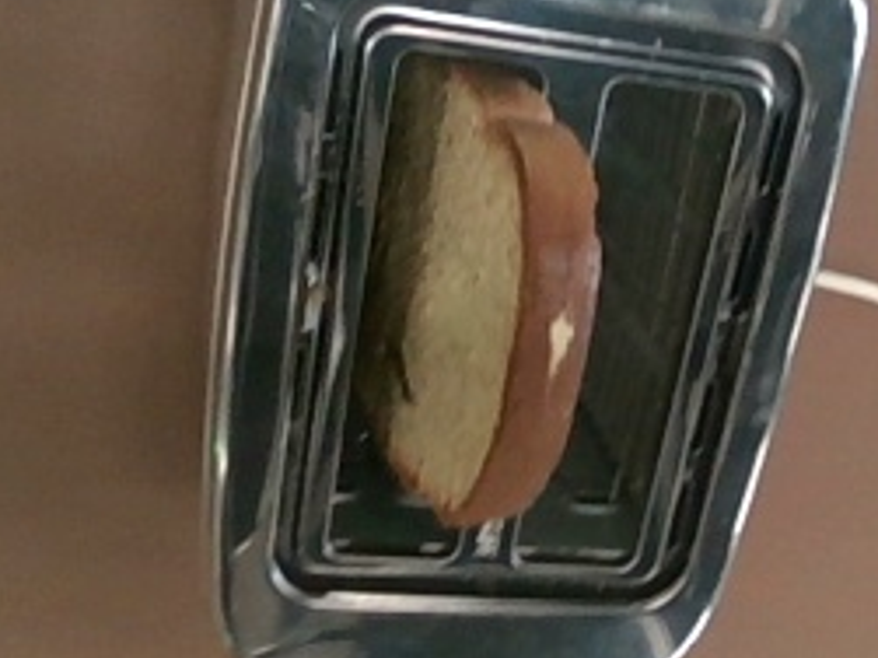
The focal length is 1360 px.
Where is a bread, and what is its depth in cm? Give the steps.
Location: (487, 250)
Edge pixels: (444, 524), (514, 75)
Apparent size = sqrt((514 - 444)^2 + (524 - 75)^2) = 454 px
True size: about 11.0 cm
Depth = focal length * true size / apparent size = 1360 * 11.0 / 454 = 33.0 cm
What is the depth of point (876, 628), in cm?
65.9
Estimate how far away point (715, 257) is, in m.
0.362
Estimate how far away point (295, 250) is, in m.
0.332
